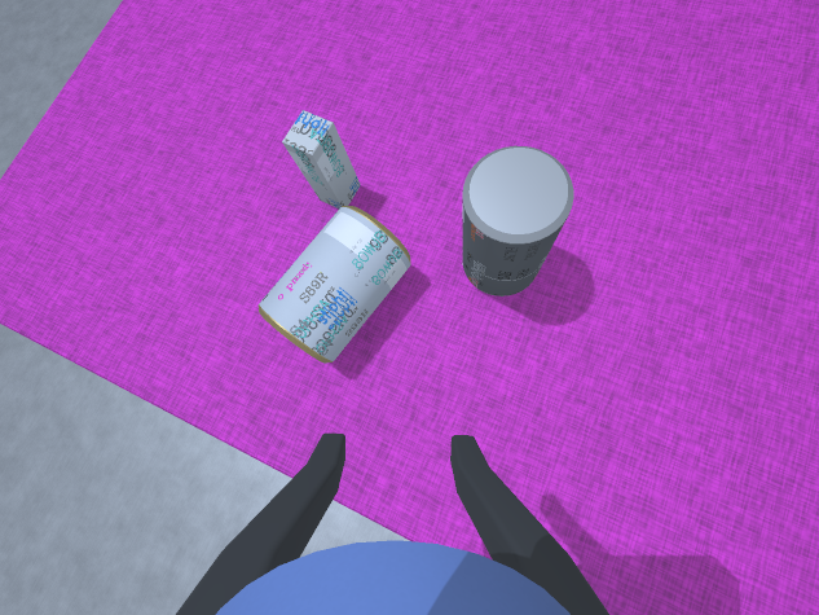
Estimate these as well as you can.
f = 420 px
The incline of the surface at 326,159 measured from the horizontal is 90 degrees.
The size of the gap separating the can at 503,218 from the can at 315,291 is 4.2 cm.
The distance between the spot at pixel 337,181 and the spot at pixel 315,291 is 11.3 cm.
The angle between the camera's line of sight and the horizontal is 74 degrees.
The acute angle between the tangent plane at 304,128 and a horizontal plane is 0 degrees.
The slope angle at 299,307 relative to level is 8 degrees.
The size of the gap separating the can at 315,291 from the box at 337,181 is 2.3 cm.
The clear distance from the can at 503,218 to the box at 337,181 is 11.9 cm.
